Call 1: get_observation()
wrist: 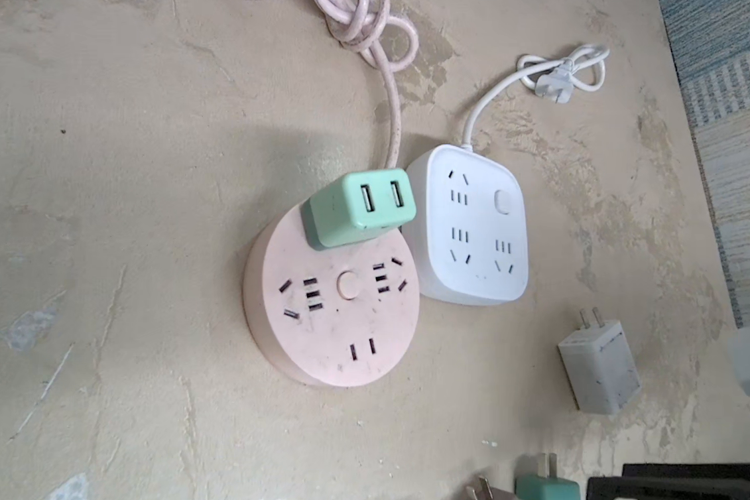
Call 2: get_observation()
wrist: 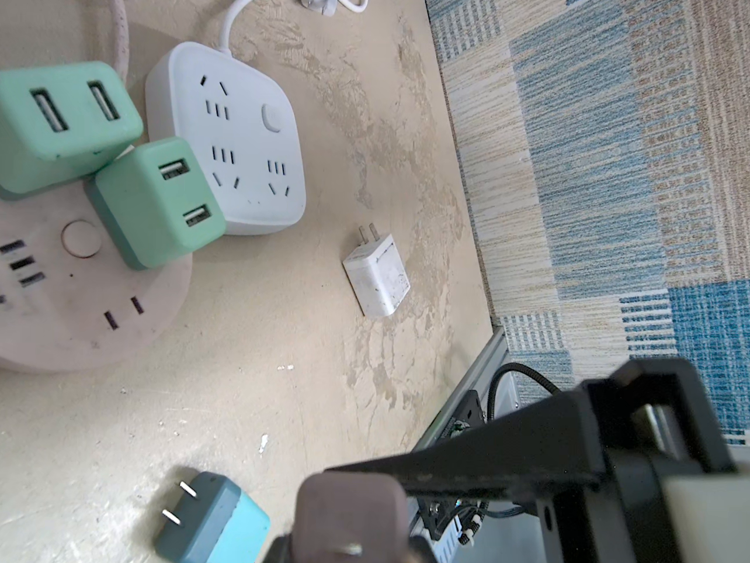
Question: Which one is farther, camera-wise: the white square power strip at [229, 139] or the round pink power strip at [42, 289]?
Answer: the white square power strip

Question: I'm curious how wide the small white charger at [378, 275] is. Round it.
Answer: 0.05 metres

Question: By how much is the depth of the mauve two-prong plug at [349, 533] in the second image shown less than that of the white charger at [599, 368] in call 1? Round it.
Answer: 0.26 metres

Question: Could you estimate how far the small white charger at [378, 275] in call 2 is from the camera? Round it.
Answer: 0.34 metres

